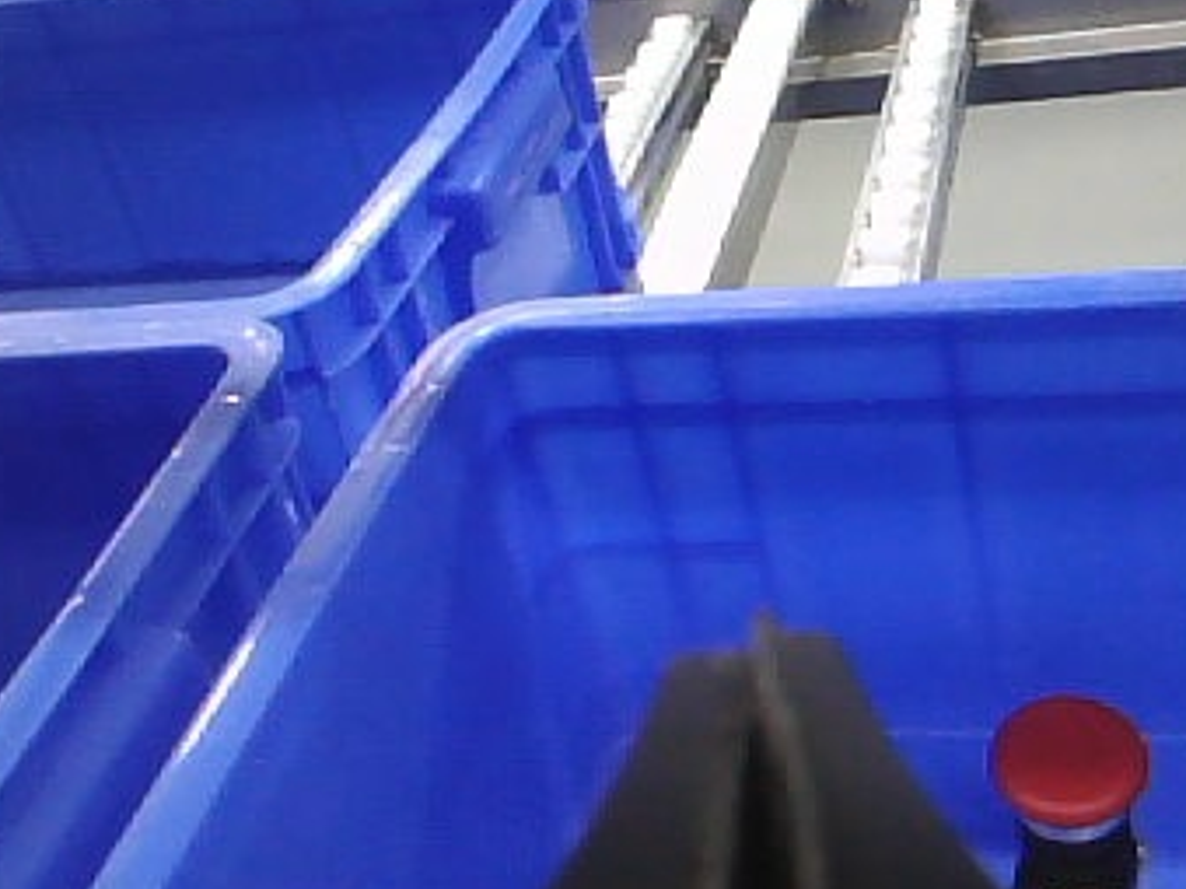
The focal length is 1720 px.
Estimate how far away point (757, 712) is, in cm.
10.1
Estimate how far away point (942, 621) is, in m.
0.512
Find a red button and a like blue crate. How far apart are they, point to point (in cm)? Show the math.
Red button: pixel (1068, 761), depth ~ 42.7 cm
Like blue crate: pixel (348, 152), depth ~ 85.3 cm
Difference across the image ~ 32.9 cm
Depth difference = 85.3 - 42.7 = 42.6 cm
Distance = sqrt(difference across the image**2 + depth difference**2) = sqrt(32.9**2 + 42.6**2) = 53.8 cm
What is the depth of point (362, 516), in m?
0.423
